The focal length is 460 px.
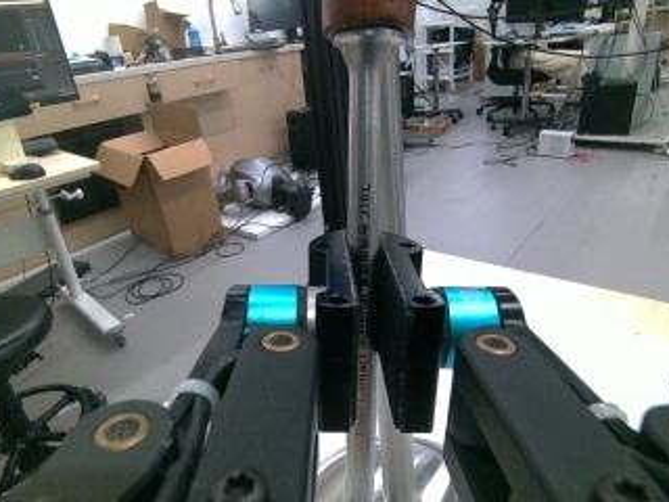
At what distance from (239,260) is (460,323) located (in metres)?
2.03

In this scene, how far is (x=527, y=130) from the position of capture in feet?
12.05

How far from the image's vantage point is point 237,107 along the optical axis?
9.360ft

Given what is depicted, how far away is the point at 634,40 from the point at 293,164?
243.4cm

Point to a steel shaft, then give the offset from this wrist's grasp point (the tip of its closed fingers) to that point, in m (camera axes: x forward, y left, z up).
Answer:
(373, 157), offset (-0.016, -0.003, 0.027)

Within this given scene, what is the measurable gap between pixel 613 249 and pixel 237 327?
2.14 metres

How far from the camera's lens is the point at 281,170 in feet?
8.20

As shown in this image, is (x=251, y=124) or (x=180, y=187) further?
(x=251, y=124)

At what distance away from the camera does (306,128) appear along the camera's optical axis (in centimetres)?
298.8

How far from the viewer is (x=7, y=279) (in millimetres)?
1968

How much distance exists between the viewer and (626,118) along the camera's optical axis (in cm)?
300.5

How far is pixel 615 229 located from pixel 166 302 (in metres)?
1.96

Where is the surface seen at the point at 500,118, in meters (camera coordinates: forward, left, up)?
(3.831, -1.384, 1.109)

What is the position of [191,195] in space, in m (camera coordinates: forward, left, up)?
(2.061, 0.658, 0.254)

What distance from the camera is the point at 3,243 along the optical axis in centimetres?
155.2

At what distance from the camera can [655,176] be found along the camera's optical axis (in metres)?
2.57

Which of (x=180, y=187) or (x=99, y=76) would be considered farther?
(x=99, y=76)

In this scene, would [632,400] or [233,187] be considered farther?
[233,187]
